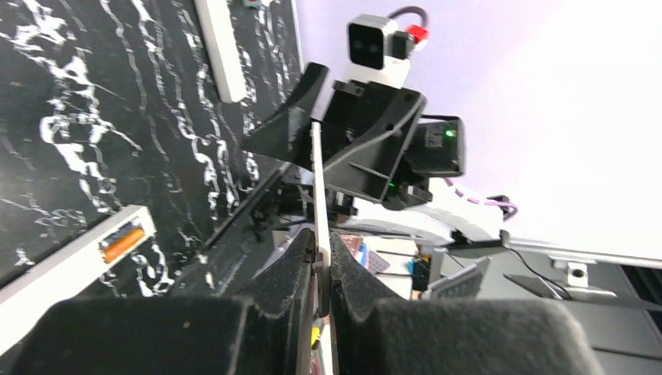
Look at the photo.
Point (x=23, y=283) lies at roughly 232 millimeters from the camera.
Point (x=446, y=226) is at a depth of 590 millimeters.
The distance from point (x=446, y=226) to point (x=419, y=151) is 273 millimeters.
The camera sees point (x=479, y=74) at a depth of 684 millimeters.
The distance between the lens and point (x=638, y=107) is 626 millimeters.
